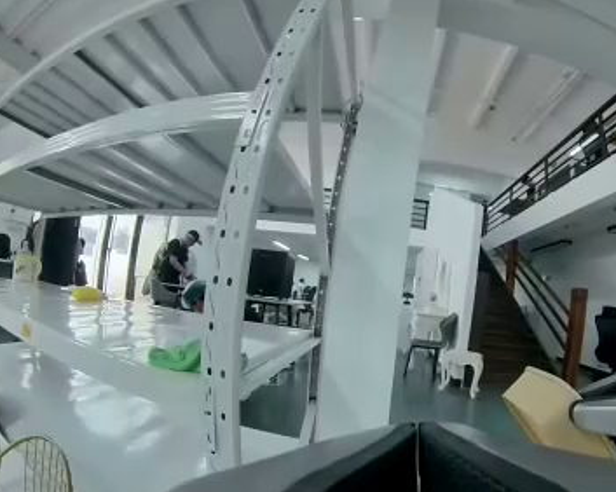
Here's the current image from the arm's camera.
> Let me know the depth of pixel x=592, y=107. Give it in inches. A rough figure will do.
About 107 inches.
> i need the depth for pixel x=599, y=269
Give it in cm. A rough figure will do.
About 237 centimeters.
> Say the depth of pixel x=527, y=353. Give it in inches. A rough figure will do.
About 92 inches.
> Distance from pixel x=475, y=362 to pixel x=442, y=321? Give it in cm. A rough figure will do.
About 71 centimeters.
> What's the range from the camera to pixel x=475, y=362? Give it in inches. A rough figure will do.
About 81 inches.
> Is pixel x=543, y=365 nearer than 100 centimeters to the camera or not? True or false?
False.
